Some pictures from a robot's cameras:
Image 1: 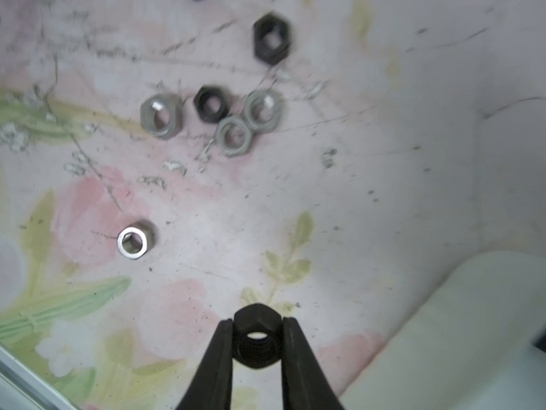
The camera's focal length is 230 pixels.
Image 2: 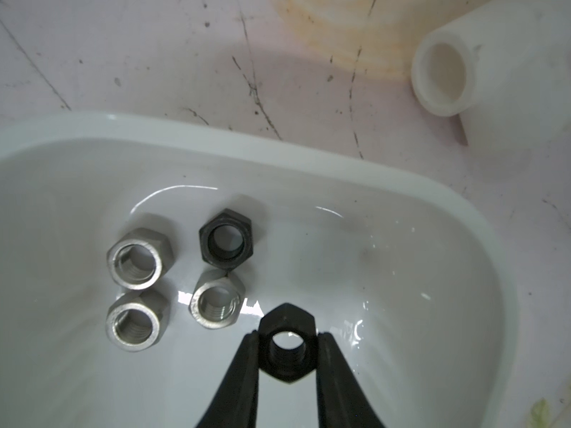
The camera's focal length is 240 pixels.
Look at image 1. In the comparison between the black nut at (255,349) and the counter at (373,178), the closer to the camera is the black nut.
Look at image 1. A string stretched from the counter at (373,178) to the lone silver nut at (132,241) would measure 177mm.
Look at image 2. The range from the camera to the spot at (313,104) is 118mm.
